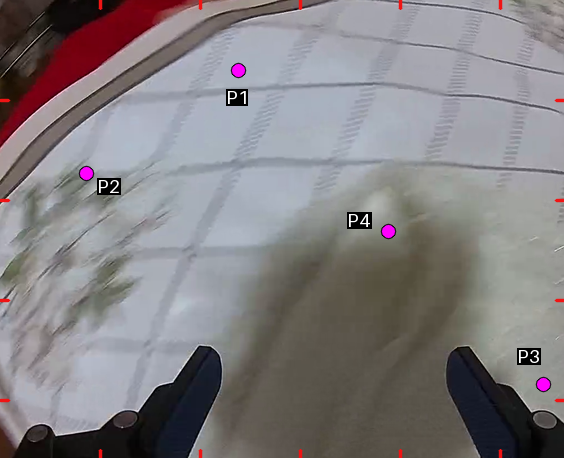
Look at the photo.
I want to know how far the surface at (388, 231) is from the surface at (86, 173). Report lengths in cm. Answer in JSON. {"result_cm": 19.6}
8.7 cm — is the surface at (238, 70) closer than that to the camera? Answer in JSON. {"result": false}
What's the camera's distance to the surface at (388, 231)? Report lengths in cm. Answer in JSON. {"result_cm": 17.5}
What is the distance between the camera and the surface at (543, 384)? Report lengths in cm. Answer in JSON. {"result_cm": 15.0}
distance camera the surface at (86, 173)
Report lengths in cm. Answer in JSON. {"result_cm": 20.0}
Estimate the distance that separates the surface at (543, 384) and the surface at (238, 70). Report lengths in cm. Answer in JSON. {"result_cm": 29.1}
